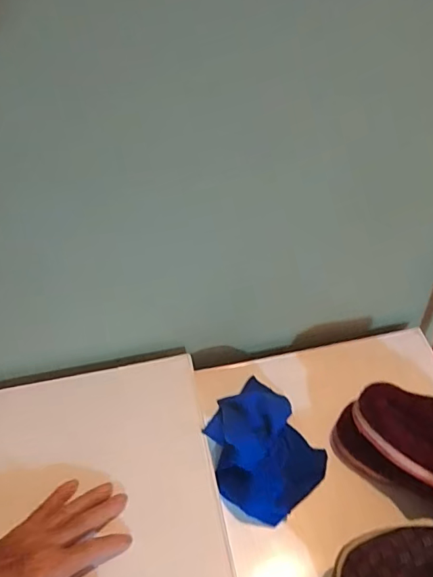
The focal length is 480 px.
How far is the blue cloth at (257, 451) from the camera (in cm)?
64.6
